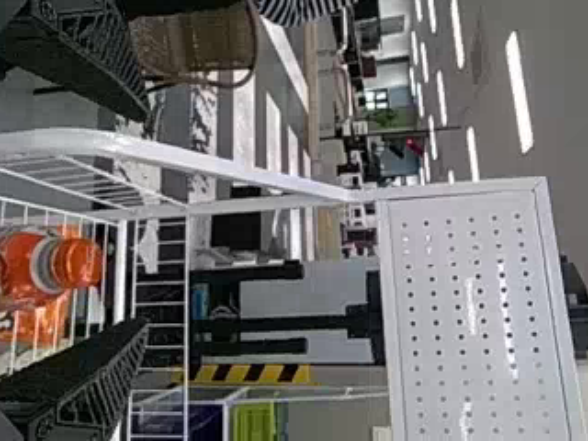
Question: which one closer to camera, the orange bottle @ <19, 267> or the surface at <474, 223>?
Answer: The orange bottle @ <19, 267>

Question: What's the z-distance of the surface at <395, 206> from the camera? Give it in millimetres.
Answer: 464 millimetres

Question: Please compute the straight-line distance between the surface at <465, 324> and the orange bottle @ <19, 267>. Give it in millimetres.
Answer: 413 millimetres

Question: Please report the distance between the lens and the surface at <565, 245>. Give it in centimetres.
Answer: 309.0 centimetres

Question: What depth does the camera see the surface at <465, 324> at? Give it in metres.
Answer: 0.426 metres

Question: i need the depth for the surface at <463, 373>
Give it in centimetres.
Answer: 41.9 centimetres

